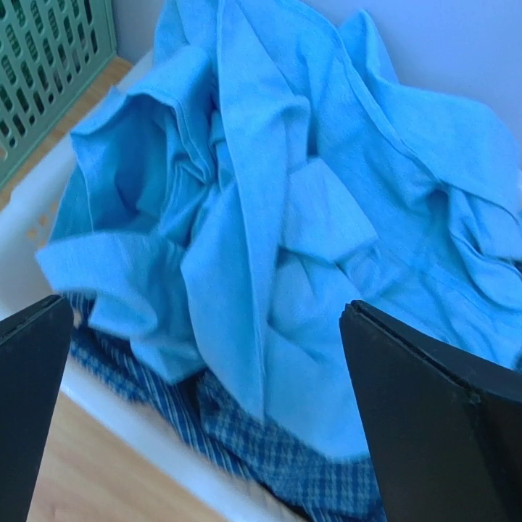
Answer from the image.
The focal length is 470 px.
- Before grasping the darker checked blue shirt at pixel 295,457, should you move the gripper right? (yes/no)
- Yes
